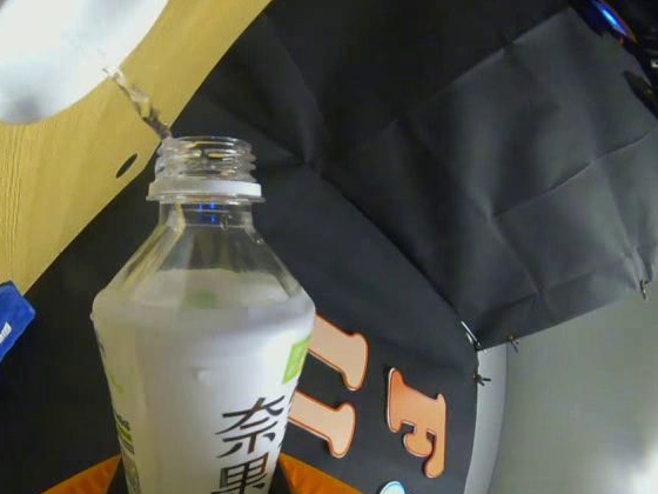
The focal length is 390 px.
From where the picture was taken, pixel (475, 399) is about 124.2 centimetres away.
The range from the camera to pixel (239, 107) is 76.4 centimetres.
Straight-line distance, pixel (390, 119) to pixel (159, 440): 93.7 centimetres.
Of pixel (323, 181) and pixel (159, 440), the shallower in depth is pixel (159, 440).
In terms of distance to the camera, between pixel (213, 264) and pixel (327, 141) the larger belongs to pixel (327, 141).
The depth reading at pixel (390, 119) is 89.0 centimetres.
